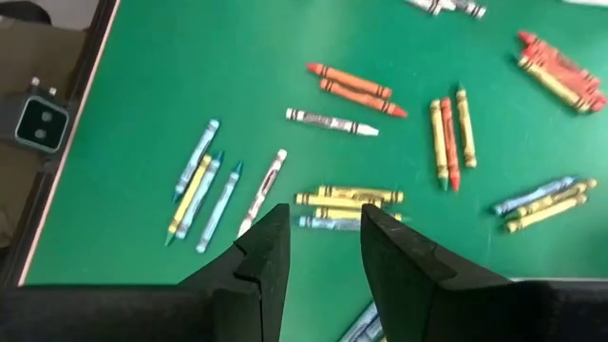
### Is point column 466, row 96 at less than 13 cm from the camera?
No.

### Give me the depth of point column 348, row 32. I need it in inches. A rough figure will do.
13

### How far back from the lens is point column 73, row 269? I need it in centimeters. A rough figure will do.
28

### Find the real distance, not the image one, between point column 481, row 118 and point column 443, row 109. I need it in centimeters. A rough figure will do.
4

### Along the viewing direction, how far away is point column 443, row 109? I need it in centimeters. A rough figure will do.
30

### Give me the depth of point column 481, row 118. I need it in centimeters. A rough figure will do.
31

